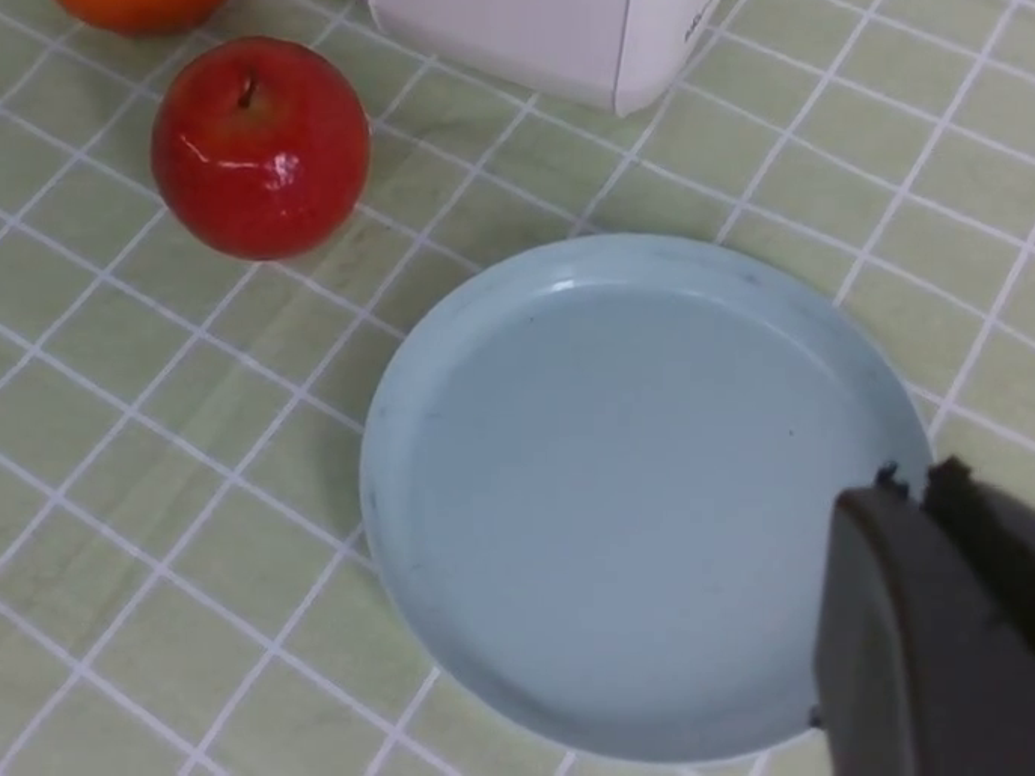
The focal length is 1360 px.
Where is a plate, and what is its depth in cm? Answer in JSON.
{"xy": [636, 401], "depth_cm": 48.5}
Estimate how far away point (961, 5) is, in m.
0.58
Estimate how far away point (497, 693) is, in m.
0.43
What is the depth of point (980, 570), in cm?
9.3
